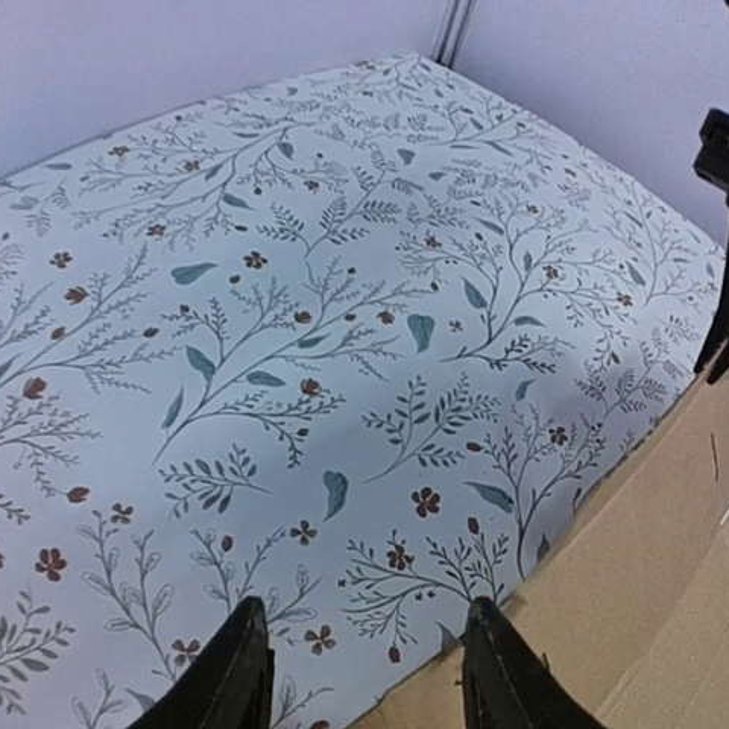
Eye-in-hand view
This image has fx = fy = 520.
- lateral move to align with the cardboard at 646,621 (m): right: 0.157
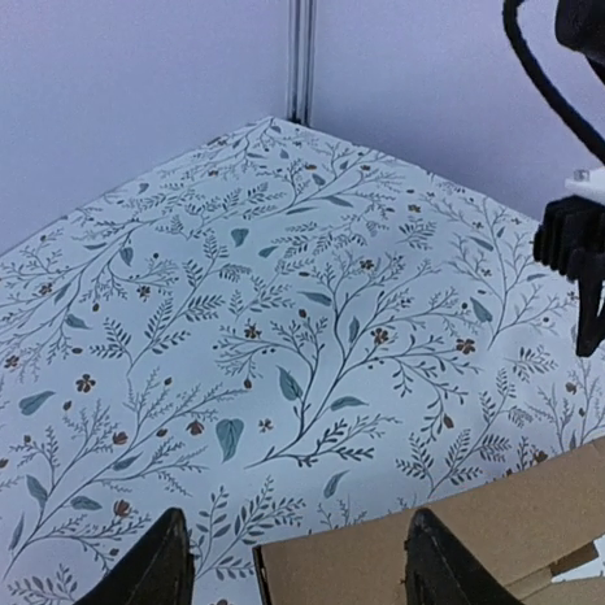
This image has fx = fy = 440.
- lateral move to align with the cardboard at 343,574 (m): right: 0.018
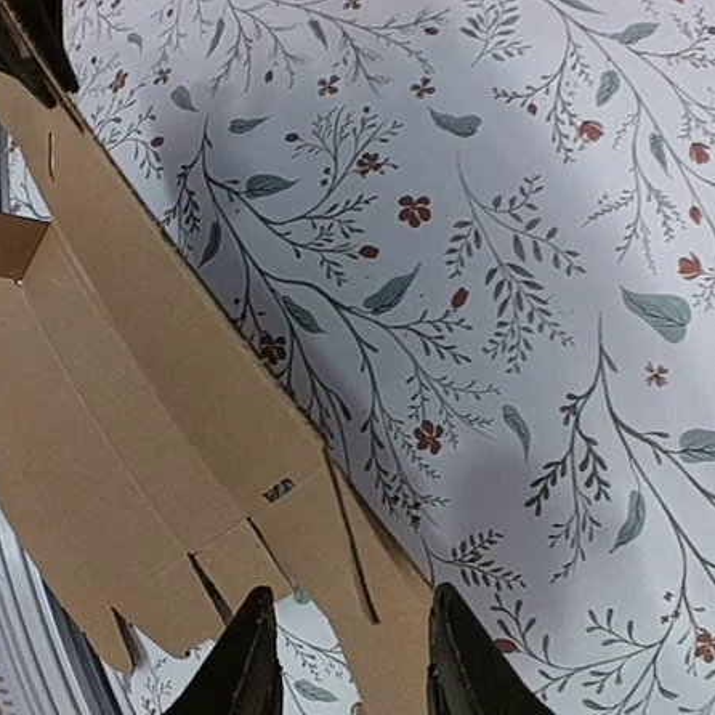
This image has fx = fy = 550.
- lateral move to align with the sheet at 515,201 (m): right: 0.077
